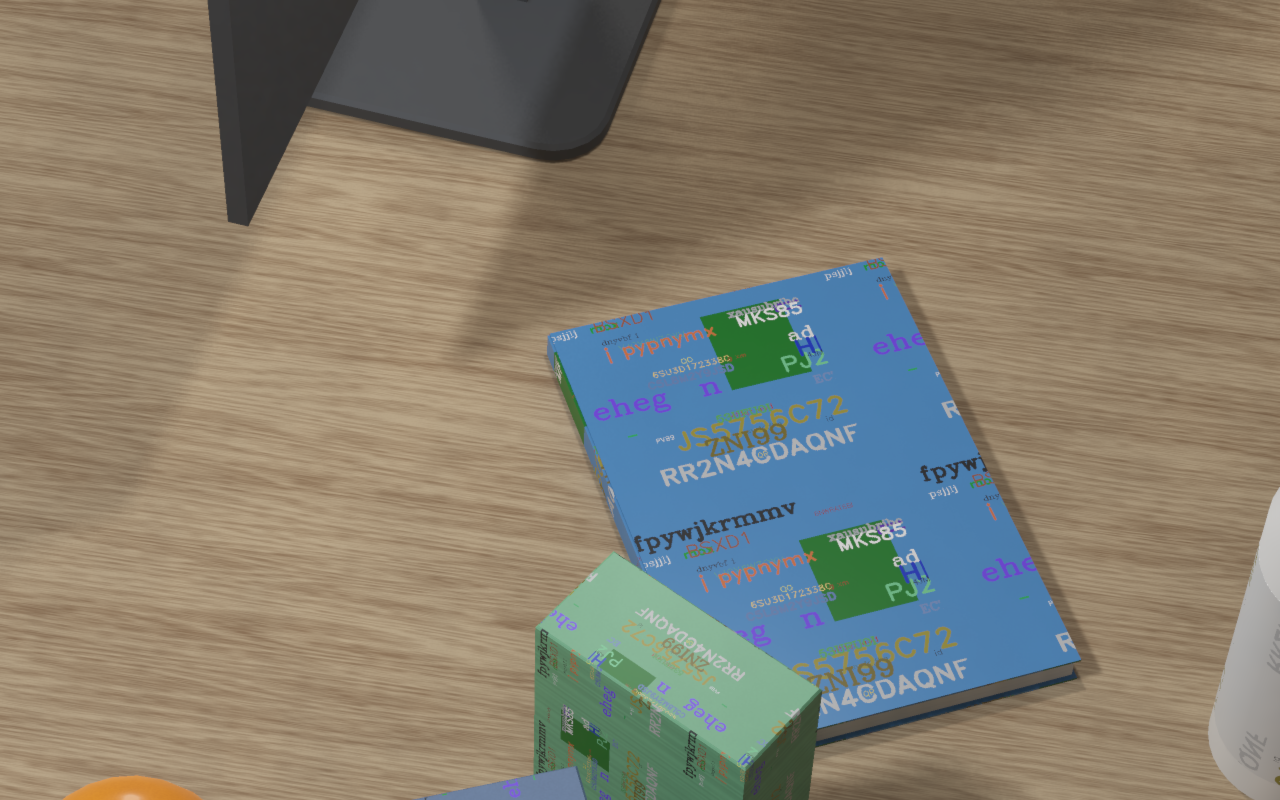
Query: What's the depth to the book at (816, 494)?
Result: About 135 cm.
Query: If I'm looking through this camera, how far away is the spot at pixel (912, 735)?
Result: About 130 cm.
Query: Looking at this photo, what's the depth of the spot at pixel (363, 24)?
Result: About 151 cm.
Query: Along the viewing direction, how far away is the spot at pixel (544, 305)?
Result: About 143 cm.
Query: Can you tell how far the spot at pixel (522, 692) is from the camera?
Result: About 130 cm.
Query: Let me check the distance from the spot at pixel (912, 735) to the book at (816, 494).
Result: About 11 cm.
